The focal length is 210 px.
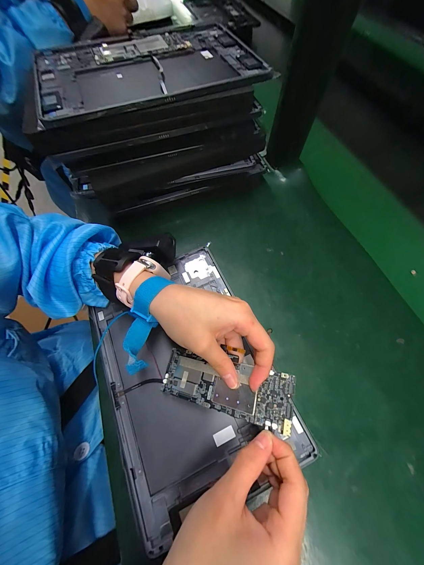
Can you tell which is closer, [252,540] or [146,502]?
[252,540]

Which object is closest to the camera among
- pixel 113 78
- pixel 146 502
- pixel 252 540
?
pixel 252 540

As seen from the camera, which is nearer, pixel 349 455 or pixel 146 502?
pixel 146 502

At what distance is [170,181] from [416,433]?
408 mm

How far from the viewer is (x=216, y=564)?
12.1cm

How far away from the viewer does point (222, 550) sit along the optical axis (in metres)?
0.123

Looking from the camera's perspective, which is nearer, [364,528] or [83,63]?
[364,528]

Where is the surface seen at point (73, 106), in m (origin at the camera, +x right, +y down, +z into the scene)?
(-0.143, -0.181, 0.213)

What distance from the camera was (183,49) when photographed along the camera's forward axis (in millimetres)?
270

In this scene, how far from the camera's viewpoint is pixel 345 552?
0.180 metres

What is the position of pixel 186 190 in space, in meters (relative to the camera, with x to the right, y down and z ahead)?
(-0.039, -0.141, 0.315)

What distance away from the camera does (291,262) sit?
30.2cm

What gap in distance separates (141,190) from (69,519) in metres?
0.414

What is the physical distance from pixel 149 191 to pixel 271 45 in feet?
2.640

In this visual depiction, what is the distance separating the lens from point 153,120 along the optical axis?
0.743ft

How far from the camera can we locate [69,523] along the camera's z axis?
0.792 feet

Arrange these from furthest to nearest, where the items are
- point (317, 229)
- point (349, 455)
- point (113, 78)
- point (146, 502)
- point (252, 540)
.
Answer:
point (317, 229), point (113, 78), point (349, 455), point (146, 502), point (252, 540)

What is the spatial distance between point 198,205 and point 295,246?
170 mm

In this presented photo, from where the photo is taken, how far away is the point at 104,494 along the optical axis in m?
0.273

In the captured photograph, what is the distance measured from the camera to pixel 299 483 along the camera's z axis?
5.64 inches

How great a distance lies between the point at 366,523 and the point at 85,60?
0.577 metres

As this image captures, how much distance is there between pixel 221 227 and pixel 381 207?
0.356 metres

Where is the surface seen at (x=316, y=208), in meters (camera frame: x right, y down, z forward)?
(0.169, -0.119, 0.335)
